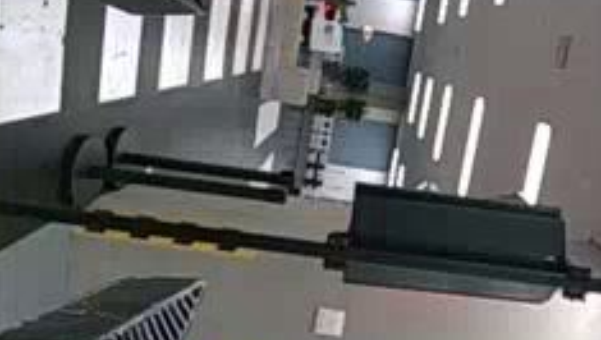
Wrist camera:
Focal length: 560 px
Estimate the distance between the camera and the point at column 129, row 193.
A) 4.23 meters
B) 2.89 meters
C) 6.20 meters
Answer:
B)
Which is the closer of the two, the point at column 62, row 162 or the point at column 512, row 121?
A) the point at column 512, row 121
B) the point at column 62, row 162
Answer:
B)
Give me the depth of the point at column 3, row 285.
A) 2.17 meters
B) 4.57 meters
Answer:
A)
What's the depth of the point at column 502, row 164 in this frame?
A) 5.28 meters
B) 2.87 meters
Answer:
A)
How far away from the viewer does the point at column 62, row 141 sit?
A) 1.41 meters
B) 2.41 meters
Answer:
B)
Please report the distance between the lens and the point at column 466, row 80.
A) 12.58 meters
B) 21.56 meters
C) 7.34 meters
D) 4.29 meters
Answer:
C)
